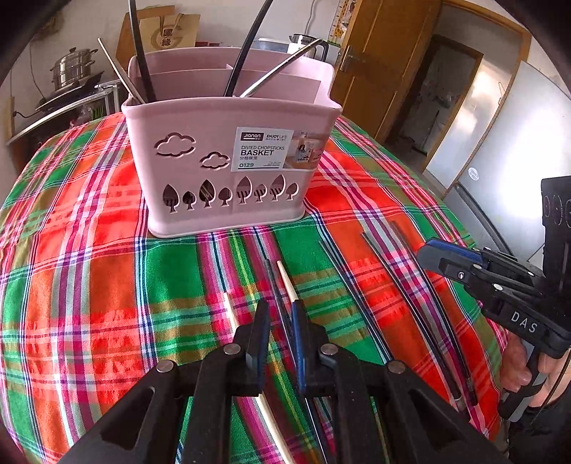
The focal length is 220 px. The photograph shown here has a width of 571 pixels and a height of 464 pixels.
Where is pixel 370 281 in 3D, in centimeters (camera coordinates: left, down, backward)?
(-7.6, 2.7, -17.9)

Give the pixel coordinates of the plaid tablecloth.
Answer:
(79, 271)

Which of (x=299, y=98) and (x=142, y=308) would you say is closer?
(x=142, y=308)

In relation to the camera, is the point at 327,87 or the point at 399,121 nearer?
the point at 327,87

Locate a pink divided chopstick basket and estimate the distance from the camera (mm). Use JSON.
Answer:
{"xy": [228, 164], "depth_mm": 136}

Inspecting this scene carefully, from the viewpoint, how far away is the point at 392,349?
0.475ft

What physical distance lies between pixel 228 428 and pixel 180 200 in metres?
0.145

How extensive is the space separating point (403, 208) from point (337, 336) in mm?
203

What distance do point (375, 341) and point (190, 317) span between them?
13.5 centimetres

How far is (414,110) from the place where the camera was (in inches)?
93.24

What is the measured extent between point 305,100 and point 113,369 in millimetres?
243

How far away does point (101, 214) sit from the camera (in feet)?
0.501

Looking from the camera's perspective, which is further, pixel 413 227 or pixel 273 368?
pixel 413 227

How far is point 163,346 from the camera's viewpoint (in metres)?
0.113

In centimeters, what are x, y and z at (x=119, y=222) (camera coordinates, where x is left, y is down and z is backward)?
(14.5, -2.4, -15.4)

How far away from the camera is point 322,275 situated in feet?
0.568

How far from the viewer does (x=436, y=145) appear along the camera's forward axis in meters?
2.003

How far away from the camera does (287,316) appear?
0.145 meters

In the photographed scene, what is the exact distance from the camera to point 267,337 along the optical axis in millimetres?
90
